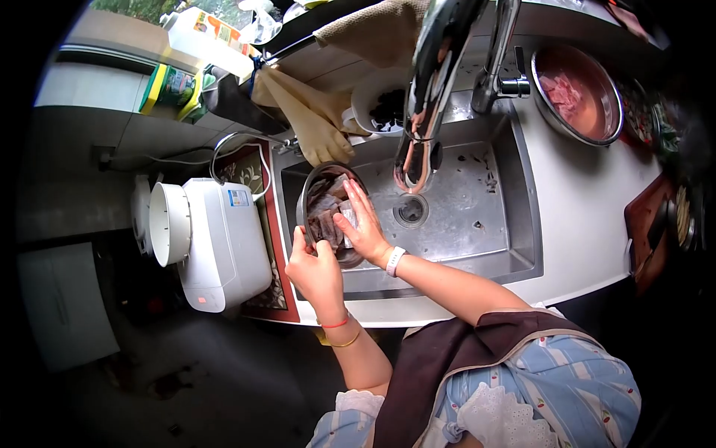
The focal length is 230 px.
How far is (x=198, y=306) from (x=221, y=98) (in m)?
0.54

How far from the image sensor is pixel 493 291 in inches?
10.75

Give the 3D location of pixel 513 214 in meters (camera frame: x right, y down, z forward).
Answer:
(0.436, -0.022, 0.584)

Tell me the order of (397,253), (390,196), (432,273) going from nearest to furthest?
(432,273)
(397,253)
(390,196)

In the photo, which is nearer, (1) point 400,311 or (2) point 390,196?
(1) point 400,311

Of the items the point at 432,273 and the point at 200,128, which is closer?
the point at 432,273

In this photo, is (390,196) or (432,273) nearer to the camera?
(432,273)

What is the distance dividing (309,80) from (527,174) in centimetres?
51.9

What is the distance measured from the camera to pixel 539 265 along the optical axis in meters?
0.41

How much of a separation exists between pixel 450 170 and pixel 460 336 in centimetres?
50.0

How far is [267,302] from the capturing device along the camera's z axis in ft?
2.15

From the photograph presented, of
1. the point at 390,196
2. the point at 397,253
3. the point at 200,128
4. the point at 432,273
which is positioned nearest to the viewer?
the point at 432,273

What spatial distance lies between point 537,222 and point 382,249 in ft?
1.16

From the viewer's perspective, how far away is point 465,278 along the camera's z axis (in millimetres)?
309

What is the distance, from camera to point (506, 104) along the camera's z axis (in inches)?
18.44

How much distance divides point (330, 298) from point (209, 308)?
1.333 feet

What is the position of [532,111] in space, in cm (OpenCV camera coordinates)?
(38.2, -25.6, 38.2)

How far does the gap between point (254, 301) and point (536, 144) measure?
91.9cm

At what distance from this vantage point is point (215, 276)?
0.43 metres

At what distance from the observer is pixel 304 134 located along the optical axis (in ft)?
1.54

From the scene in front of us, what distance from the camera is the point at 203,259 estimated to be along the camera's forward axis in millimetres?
435

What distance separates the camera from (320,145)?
0.50 meters

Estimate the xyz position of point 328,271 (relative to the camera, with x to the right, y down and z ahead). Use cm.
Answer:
(-5.2, 6.7, 30.3)
